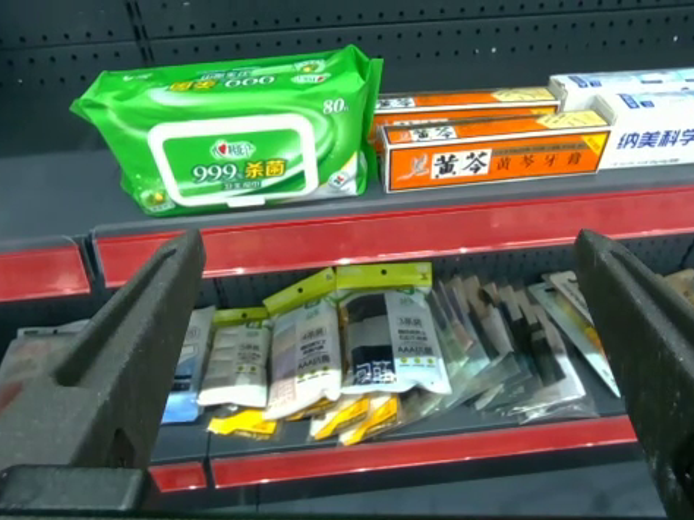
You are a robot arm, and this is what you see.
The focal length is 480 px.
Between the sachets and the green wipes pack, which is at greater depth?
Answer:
sachets
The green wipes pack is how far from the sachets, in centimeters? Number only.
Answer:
50.3
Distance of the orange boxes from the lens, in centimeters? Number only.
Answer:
41.5
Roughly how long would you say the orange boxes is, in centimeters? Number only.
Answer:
20.1
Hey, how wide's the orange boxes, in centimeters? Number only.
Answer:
5.4
